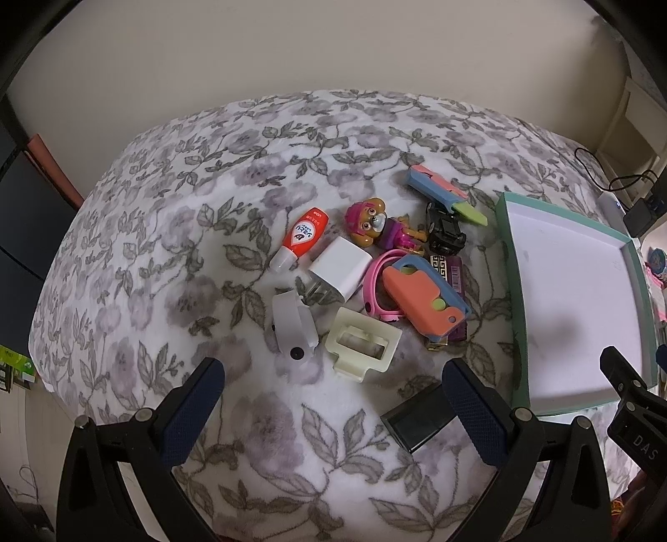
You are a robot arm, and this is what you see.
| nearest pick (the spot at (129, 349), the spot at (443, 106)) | The spot at (129, 349) |
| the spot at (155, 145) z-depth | 43.8cm |
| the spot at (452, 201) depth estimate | 23.4cm |
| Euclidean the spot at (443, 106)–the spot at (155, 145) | 64.3cm |
